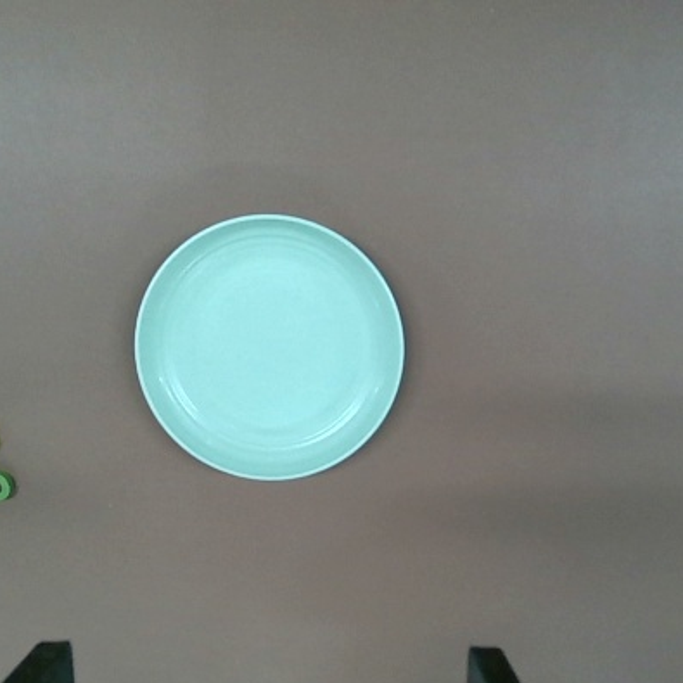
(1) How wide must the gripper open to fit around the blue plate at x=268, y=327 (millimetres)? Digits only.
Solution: 198
